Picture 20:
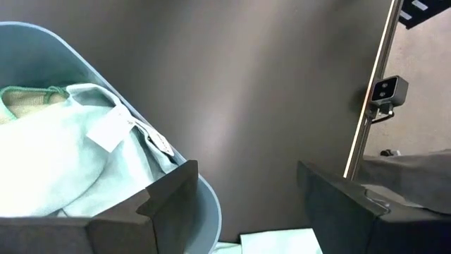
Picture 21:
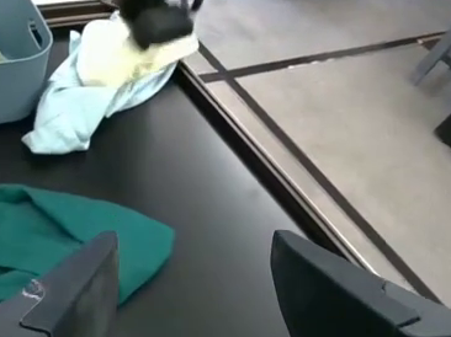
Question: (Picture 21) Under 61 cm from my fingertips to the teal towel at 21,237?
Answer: yes

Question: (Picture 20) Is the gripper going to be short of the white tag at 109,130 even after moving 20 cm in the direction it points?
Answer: no

